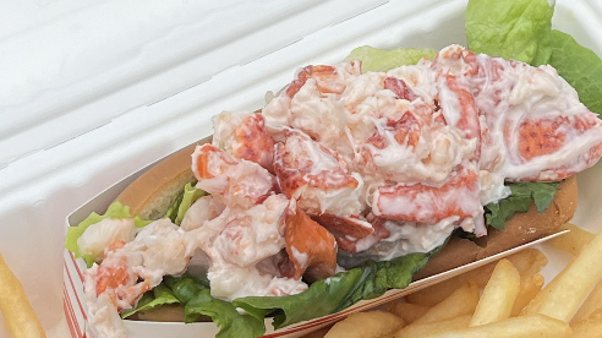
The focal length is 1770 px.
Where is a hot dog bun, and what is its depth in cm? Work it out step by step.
Pixel: (450, 256)
Endpoints: (121, 195), (567, 224)
Apparent span = √((567 − 121)² + (224 − 195)²) = 447 px
Real span ≈ 11.8 cm
Distance from the camera = focal length × real span / apparent span = 1770 × 11.8 / 447 = 46.7 cm
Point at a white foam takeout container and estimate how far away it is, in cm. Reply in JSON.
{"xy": [147, 12], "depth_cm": 52.7}
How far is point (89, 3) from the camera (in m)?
0.528
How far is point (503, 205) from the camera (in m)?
0.466
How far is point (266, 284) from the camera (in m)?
0.439
